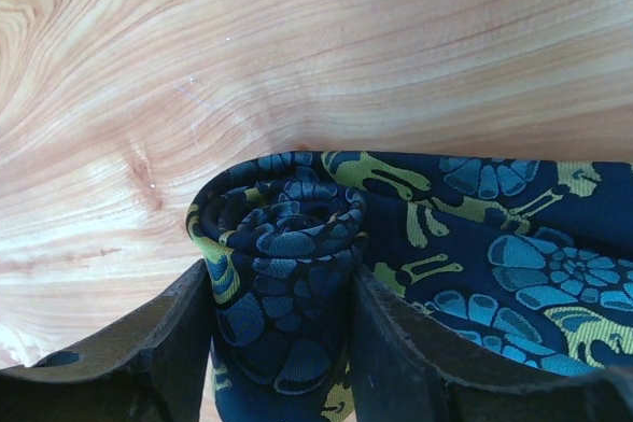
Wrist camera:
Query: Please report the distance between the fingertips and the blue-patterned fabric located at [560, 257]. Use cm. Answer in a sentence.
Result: The blue-patterned fabric lies roughly 8.0cm from the fingertips.
